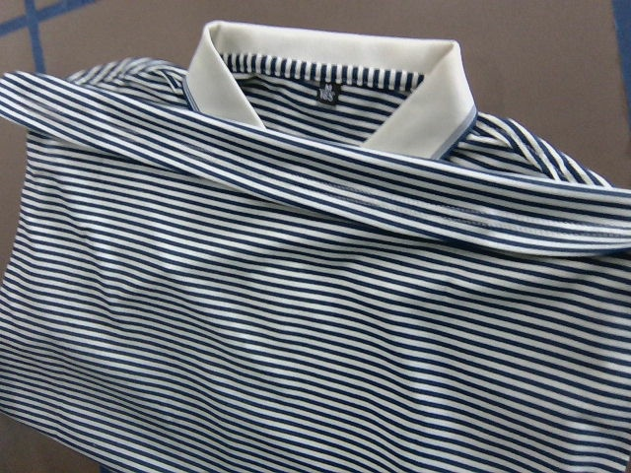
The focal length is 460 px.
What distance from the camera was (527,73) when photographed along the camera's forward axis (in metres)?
0.271

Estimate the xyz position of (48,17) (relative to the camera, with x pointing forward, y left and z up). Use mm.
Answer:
(368, 218, 177)

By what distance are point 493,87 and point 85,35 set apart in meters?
0.309

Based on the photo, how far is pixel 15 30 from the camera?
378 millimetres

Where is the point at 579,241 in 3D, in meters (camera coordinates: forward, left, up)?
(0.225, -0.130, -0.003)

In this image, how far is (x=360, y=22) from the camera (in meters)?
0.301

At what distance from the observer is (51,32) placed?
0.368 metres

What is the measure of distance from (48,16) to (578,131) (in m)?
0.401

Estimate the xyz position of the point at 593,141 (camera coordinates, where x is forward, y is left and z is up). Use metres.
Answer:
(0.261, -0.159, 0.054)

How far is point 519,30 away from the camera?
0.894ft

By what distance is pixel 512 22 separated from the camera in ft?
0.897

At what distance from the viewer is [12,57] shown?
0.379 metres

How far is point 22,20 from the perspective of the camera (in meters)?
0.376

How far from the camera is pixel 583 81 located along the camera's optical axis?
0.864 ft
